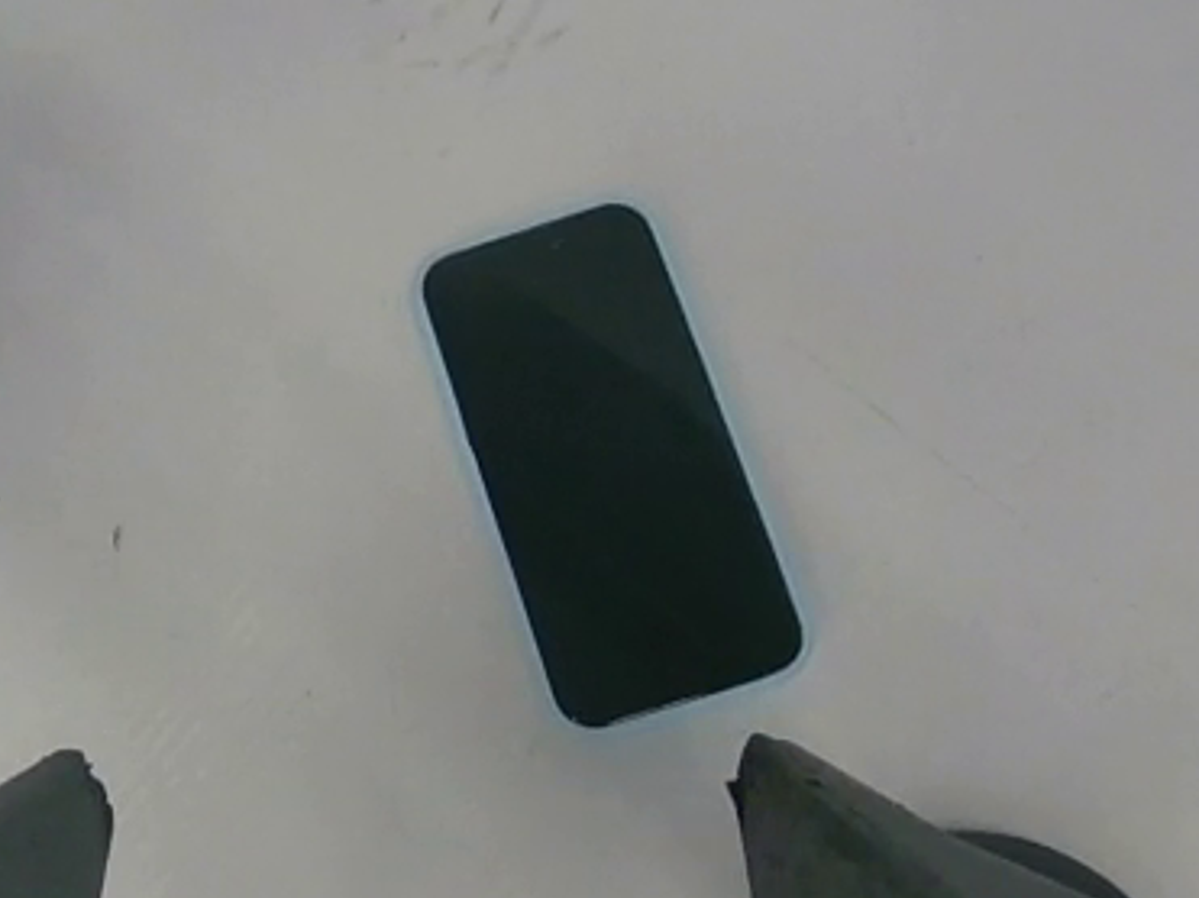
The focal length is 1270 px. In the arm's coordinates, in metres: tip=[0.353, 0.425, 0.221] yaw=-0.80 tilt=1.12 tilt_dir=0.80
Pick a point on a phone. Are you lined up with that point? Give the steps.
Phone: pixel (609, 466)
Going straight down, the gripper lands at: (476, 856)
Error right in the picture ≈ 0.039 m
Error up in the picture ≈ 0.108 m
Picture right, in the arm's axes = (cos(yaw), sin(yaw)) = (cos(-0.80), sin(-0.80)) = (0.697, -0.717)
Picture up, in the arm's axes = (-sin(yaw), cos(yaw)) = (0.717, 0.697)
Move = error right × picture right + error up × picture up = 0.039 × (0.697, -0.717) + 0.108 × (0.717, 0.697) = (0.105, 0.047) m
Goal = tip + move = (0.353, 0.425) + (0.105, 0.047) = (0.458, 0.472) m
Distance to move = √(0.105² + 0.047²) = 0.115 m
Lined up (within 0.02 m)? 0.115 ≥ 0.02, so no
